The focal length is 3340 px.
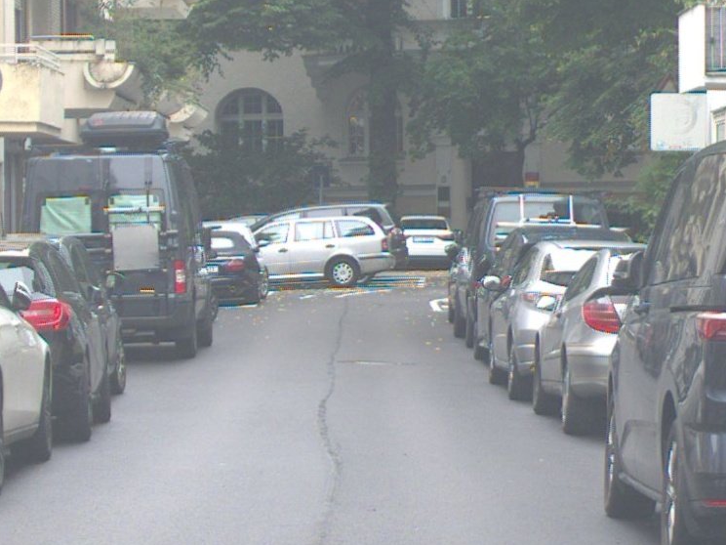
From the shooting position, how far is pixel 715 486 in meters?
13.8

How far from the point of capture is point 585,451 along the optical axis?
23438mm

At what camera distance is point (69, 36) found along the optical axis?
55.4 meters

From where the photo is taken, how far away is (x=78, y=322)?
75.5 ft

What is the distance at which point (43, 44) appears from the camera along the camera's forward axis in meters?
46.5

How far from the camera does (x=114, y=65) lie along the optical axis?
55296 mm

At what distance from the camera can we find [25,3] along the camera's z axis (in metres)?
51.6

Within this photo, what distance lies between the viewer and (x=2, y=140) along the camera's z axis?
48240 millimetres

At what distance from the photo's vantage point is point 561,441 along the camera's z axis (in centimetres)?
2443
